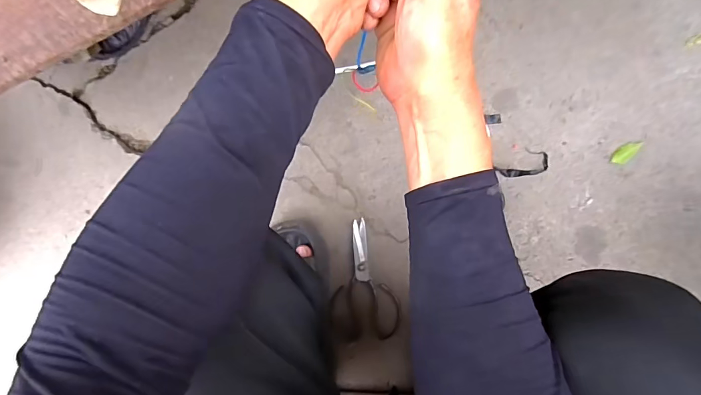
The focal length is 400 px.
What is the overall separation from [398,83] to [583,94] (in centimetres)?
52.1

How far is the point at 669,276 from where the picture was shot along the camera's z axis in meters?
0.646

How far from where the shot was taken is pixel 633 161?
641mm

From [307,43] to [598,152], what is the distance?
1.974 feet

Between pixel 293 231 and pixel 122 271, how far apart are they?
477mm

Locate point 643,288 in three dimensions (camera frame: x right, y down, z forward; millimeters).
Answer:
(193, 60, 263)

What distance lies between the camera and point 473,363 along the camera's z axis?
242mm

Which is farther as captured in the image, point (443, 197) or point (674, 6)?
point (674, 6)

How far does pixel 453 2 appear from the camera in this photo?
233mm

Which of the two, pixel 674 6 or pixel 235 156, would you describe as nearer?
pixel 235 156

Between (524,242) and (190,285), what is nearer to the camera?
(190,285)

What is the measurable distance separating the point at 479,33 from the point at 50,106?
78.2 cm

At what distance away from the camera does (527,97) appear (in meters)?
0.658

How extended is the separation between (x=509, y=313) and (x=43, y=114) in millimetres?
862

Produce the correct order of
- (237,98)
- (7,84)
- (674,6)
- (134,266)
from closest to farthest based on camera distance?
(134,266) → (237,98) → (7,84) → (674,6)

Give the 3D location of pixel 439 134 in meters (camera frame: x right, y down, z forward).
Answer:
(0.058, -0.040, 0.257)

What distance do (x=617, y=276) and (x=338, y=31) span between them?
25.4 cm

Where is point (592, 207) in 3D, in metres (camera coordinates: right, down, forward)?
(0.397, 0.016, 0.652)

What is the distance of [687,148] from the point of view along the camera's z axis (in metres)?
0.632

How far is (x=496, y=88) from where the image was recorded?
2.170 ft

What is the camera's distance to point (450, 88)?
24.6 cm

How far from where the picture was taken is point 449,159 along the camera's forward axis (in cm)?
25.6

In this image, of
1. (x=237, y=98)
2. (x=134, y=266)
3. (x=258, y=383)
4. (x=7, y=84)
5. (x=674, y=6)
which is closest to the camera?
(x=134, y=266)
